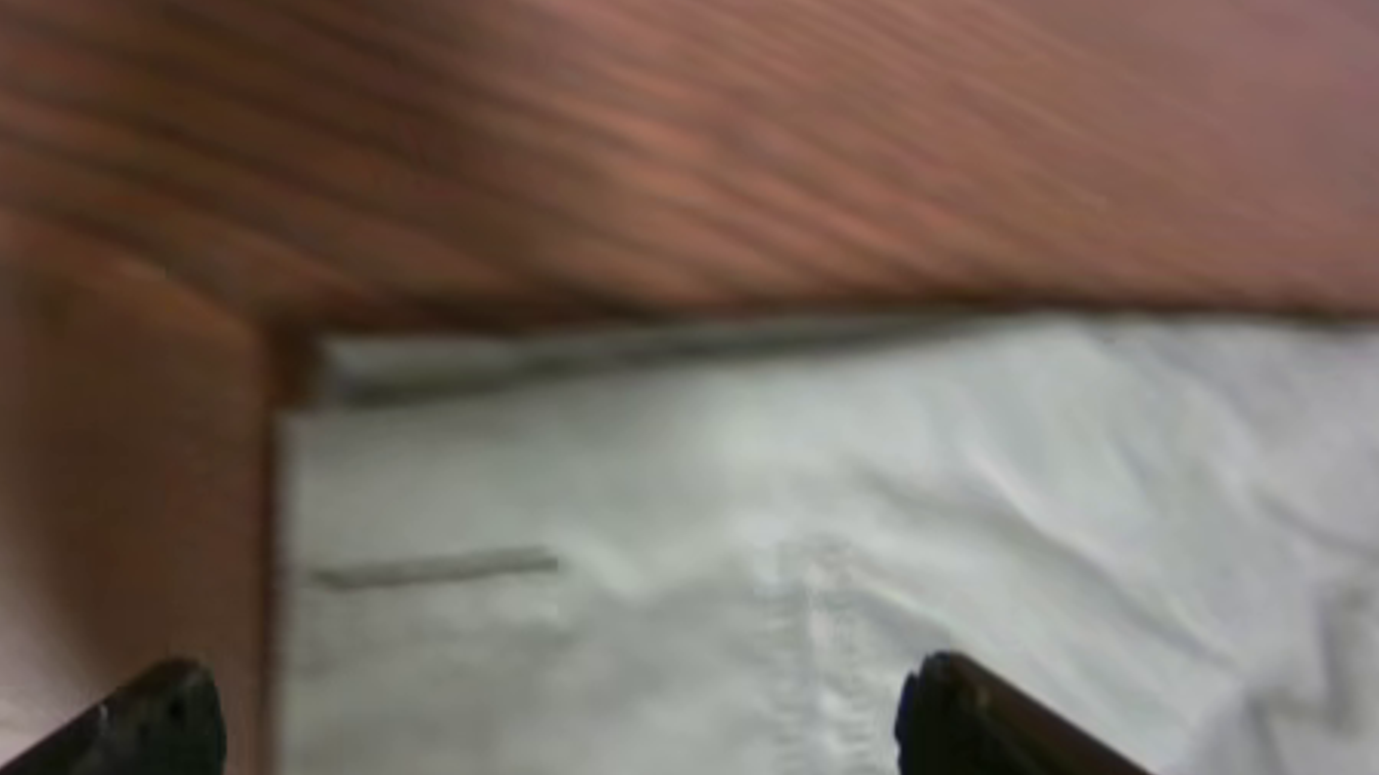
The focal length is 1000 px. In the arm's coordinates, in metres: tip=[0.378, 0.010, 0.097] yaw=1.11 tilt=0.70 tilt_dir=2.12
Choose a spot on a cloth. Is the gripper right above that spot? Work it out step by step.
Cloth: at (635, 559)
Spot straight below the gripper: (332, 592)
Error right in the picture ≈ 0.065 m
Error up in the picture ≈ 0.004 m
Picture right, in the arm's axes = (cos(yaw), sin(yaw)) = (cos(1.11), sin(1.11)) = (0.445, 0.896)
Picture up, in the arm's axes = (-sin(yaw), cos(yaw)) = (-0.896, 0.445)
Move = error right × picture right + error up × picture up = 0.065 × (0.445, 0.896) + 0.004 × (-0.896, 0.445) = (0.025, 0.060) m
Target = tip + move = (0.378, 0.010) + (0.025, 0.060) = (0.403, 0.070) m
Length of the move = √(0.025² + 0.060²) = 0.065 m
Lined up (within 0.02 m)? 0.065 ≥ 0.02, so no
